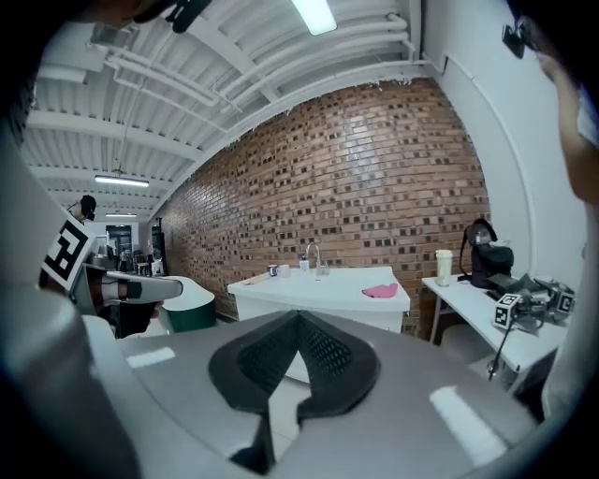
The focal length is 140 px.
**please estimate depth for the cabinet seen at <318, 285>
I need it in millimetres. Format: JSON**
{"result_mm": 823}

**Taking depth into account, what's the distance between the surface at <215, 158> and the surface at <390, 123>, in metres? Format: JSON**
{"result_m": 2.162}

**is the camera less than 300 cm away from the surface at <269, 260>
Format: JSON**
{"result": true}

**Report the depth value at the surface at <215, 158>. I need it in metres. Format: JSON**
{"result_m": 1.706}

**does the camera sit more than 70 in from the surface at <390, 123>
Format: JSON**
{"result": false}

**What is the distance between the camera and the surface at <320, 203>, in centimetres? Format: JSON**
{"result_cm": 109.6}

